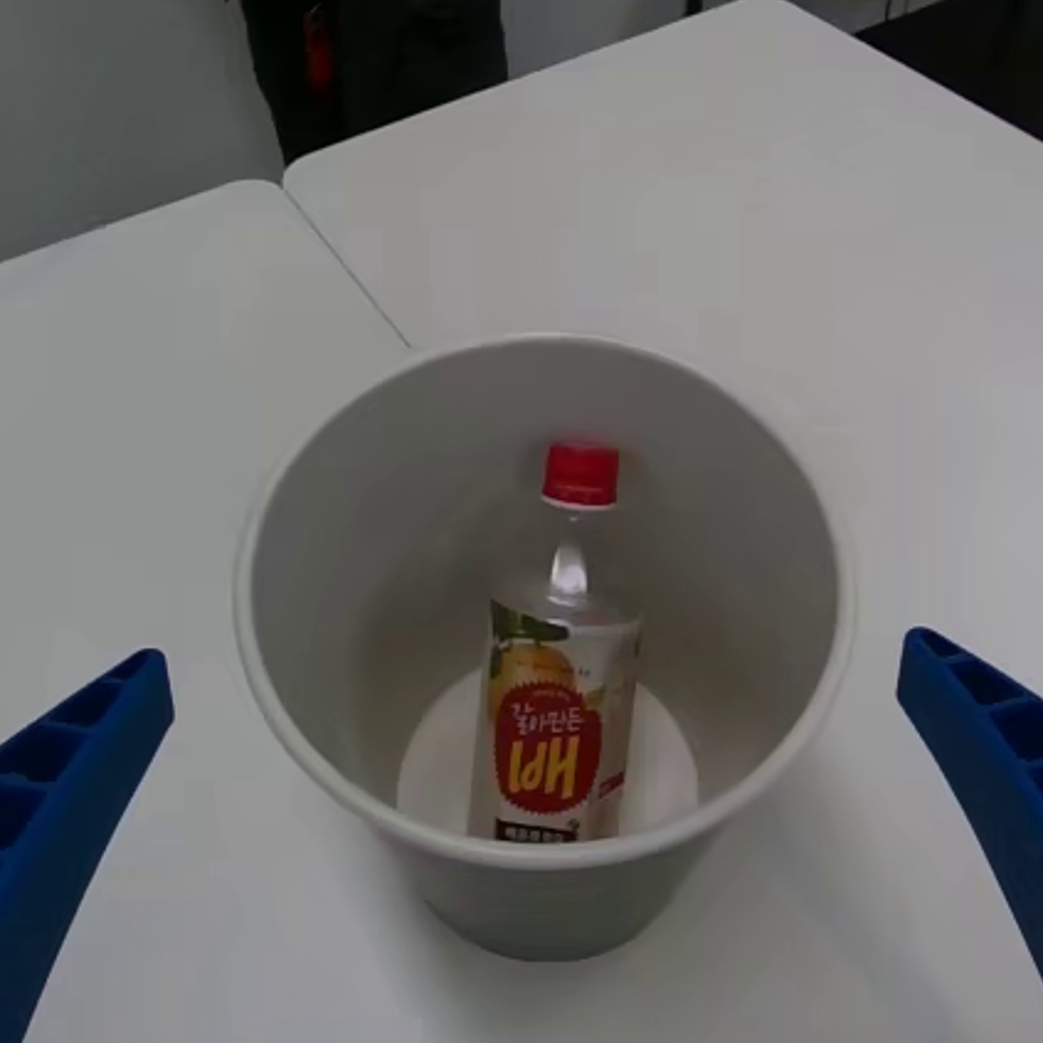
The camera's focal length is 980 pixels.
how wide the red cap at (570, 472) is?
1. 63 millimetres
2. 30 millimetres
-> 2
